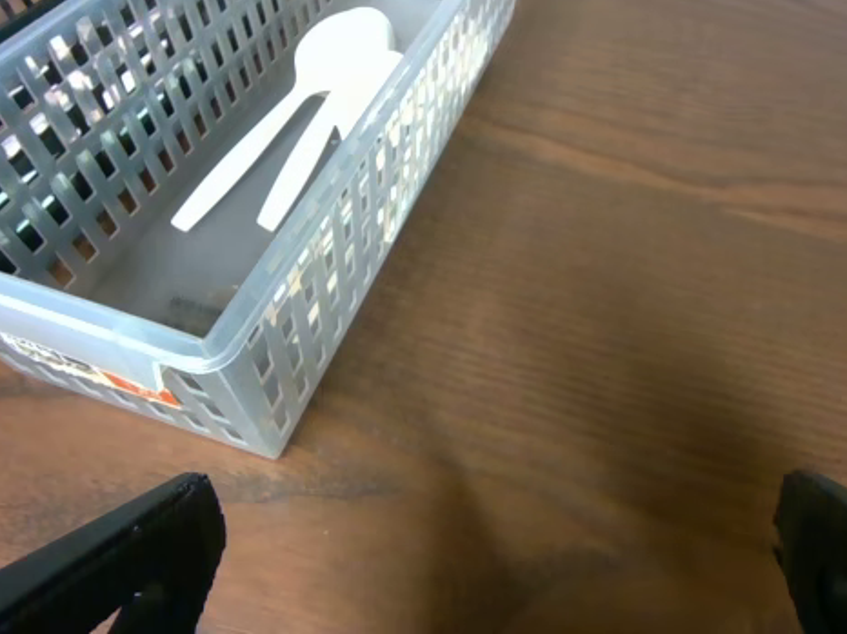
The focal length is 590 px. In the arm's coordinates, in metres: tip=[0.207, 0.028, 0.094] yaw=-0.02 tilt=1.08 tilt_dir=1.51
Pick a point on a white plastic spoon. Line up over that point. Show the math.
White plastic spoon: at (349, 99)
Where the gripper would land: (457, 627)
Error right in the picture ≈ -0.068 m
Error up in the picture ≈ 0.243 m
Picture right, in the arm's axes = (cos(yaw), sin(yaw)) = (cos(-0.02), sin(-0.02)) = (1.000, -0.020)
Picture up, in the arm's axes = (-sin(yaw), cos(yaw)) = (0.020, 1.000)
Move = error right × picture right + error up × picture up = -0.068 × (1.000, -0.020) + 0.243 × (0.020, 1.000) = (-0.063, 0.244) m
Goal = tip + move = (0.207, 0.028) + (-0.063, 0.244) = (0.144, 0.272) m
Length of the move = √((-0.063)² + 0.244²) = 0.252 m
Lined up before moving (within 0.02 m)? 0.252 ≥ 0.02, so no
